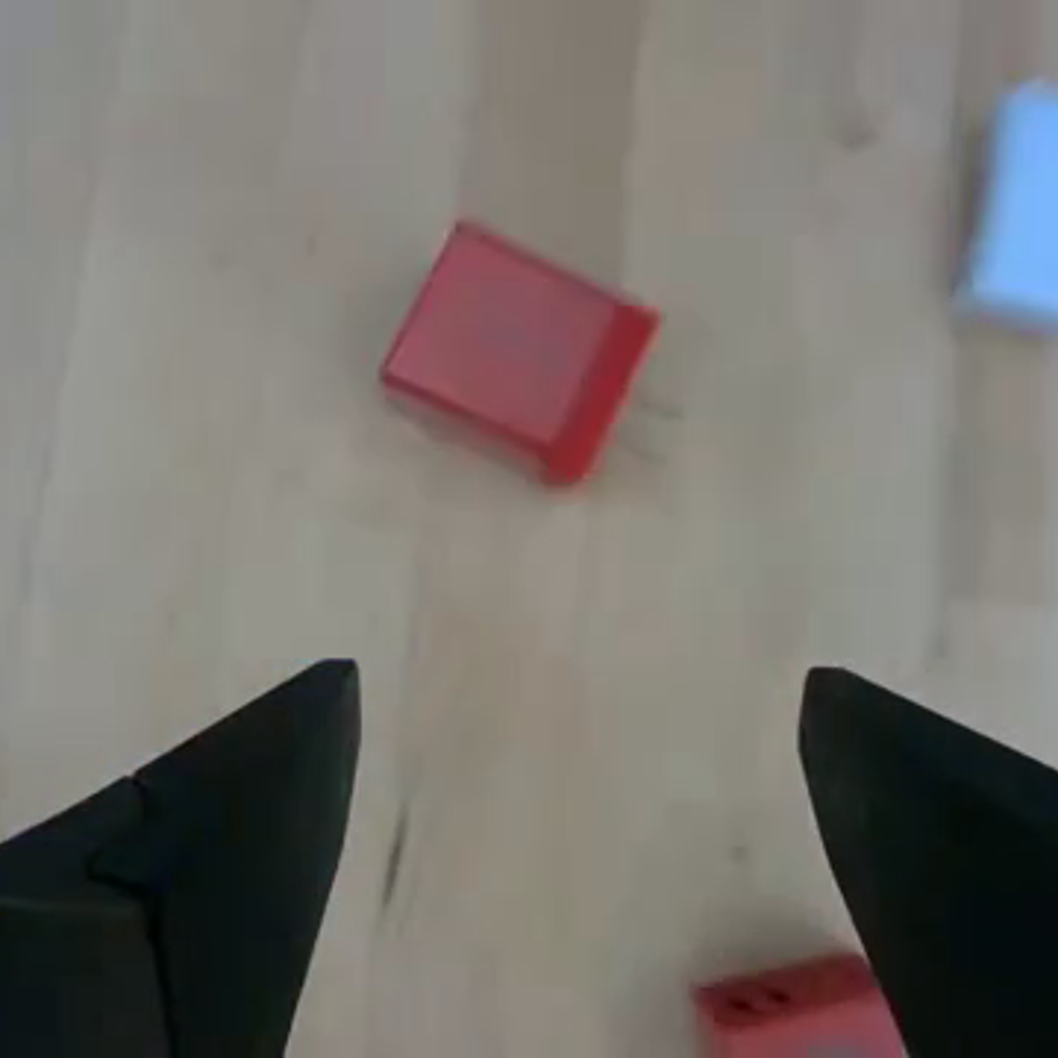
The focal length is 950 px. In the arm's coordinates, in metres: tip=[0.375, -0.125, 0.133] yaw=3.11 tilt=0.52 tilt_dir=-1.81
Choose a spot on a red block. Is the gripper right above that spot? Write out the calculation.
Red block: at (521, 342)
Spot straight below the gripper: (468, 699)
Gap right in the picture ≈ 0.010 m
Gap up in the picture ≈ 0.084 m
Picture right, in the arm's axes = (cos(yaw), sin(yaw)) = (cos(3.11), sin(3.11)) = (-1.000, 0.032)
Picture up, in the arm's axes = (-sin(yaw), cos(yaw)) = (-0.032, -1.000)
Move = gap right * picture right + gap up * picture up = 0.010 * (-1.000, 0.032) + 0.084 * (-0.032, -1.000) = (-0.013, -0.084) m
New position = tip + move = (0.375, -0.125) + (-0.013, -0.084) = (0.362, -0.209) m
Distance to move = sqrt((-0.013)^2 + (-0.084)^2) = 0.085 m
Lined up (within 0.02 m)? 0.085 >= 0.02, so no
